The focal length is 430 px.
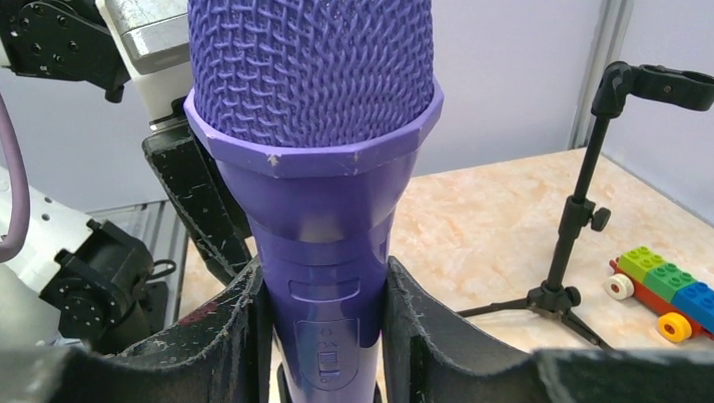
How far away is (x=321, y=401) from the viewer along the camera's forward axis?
0.14 metres

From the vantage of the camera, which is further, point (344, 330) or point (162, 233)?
point (162, 233)

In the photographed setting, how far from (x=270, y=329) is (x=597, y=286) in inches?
20.19

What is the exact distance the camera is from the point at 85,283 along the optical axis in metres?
0.36

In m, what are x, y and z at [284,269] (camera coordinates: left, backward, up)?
(0.017, -0.101, -0.016)

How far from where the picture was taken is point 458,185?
713 millimetres

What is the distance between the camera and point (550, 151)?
855 millimetres

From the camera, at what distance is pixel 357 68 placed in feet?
0.23

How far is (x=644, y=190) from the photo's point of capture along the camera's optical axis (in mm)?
671

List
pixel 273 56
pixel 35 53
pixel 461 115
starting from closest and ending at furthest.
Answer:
pixel 273 56 → pixel 35 53 → pixel 461 115

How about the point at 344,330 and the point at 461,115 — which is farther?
the point at 461,115

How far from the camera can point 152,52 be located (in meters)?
0.15

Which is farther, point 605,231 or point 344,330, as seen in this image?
point 605,231

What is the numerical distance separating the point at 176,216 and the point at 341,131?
665mm

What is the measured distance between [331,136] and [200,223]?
0.14 meters

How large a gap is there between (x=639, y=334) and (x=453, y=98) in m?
0.45

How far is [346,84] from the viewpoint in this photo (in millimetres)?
72

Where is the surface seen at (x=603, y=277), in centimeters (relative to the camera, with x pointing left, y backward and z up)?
(-29.6, -52.6, -9.2)

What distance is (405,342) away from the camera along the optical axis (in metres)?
0.09

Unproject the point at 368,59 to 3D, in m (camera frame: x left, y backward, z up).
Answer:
(-0.002, -0.072, 0.024)

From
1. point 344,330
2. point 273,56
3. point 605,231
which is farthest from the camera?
point 605,231

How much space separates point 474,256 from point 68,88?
60.4 centimetres

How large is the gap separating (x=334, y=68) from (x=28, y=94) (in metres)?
0.70
